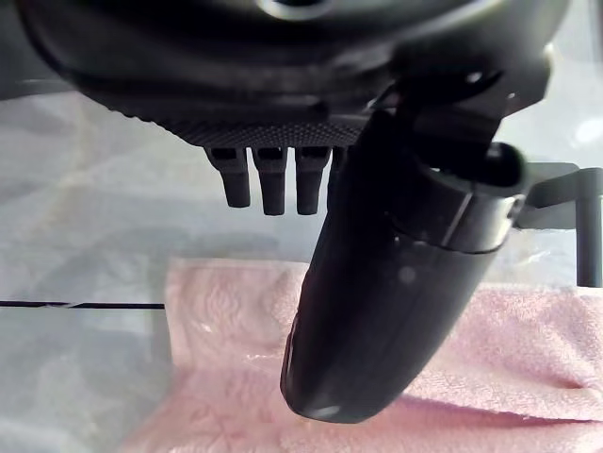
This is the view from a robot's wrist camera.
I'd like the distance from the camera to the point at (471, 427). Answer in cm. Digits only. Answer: 19.1
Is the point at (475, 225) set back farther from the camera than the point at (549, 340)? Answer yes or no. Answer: no
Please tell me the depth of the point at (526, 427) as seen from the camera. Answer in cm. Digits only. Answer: 18.9
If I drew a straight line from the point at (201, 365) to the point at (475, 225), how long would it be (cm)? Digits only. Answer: 22.6
